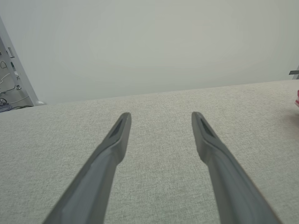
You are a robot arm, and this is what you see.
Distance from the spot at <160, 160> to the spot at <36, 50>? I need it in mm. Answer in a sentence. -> The 3D distance between the spot at <36, 50> and the spot at <160, 160> comes to 576 millimeters.
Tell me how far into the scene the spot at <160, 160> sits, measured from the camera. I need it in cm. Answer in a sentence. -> Measured from the camera, the spot at <160, 160> is 21.2 centimeters away.
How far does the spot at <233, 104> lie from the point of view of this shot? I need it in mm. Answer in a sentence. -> The spot at <233, 104> is at a depth of 323 millimeters.
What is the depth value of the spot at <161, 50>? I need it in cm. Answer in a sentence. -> From where the picture was taken, the spot at <161, 50> is about 55.9 centimeters away.
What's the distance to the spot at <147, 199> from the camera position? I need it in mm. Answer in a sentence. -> Seen from the camera, the spot at <147, 199> lies at a depth of 172 millimeters.
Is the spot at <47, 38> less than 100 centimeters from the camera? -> yes
